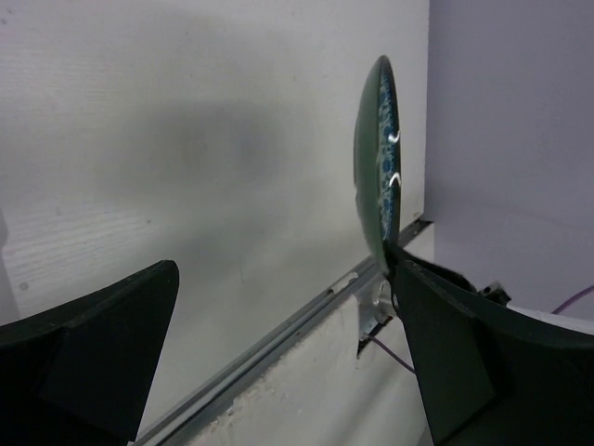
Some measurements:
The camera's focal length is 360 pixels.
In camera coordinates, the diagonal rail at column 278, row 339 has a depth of 421 mm.
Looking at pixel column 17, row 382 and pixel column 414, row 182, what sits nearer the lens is pixel column 17, row 382.
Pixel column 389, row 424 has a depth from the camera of 795 mm.
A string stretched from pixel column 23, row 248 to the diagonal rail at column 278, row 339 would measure 281 mm.
